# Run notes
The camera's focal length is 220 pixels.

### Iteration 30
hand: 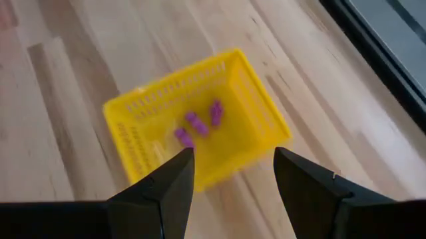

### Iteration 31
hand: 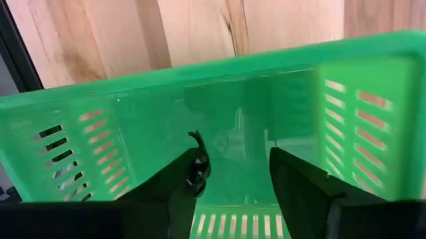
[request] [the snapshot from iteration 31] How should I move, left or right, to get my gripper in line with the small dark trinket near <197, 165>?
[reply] left

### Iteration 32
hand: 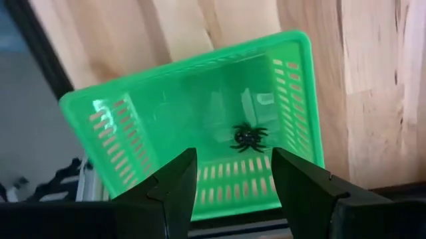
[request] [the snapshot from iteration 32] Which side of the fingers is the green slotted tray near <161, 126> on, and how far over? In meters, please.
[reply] left by 0.062 m
